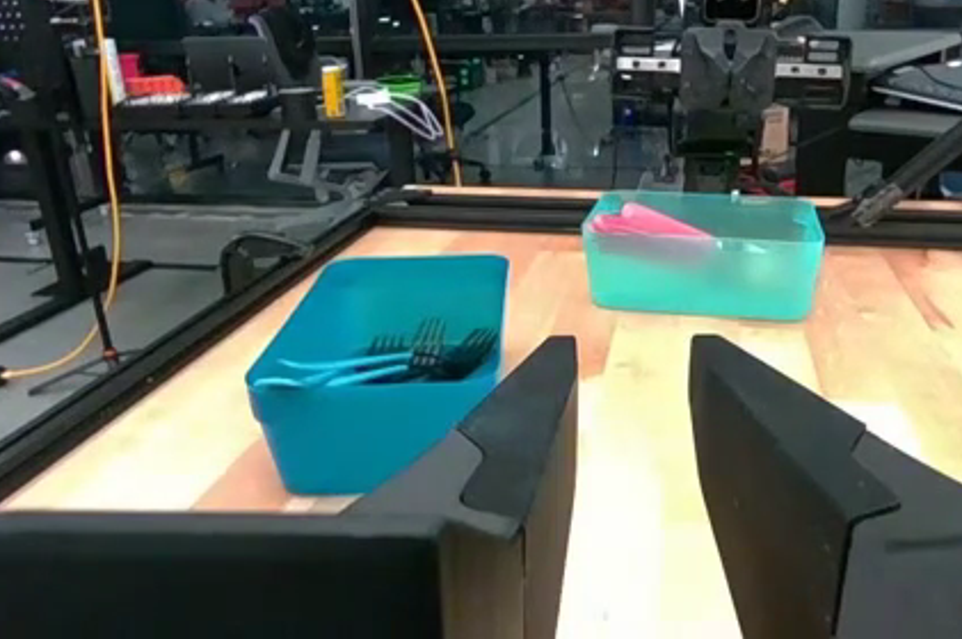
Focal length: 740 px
Looking at the gripper, is the blue bin at (x=350, y=434) off to its left or its right? left
Up or down in the image to point at the blue bin at (x=350, y=434)? down
Tell me how much farther the gripper must advance to line up with the blue bin at (x=350, y=434). Give it in cm. 21.2
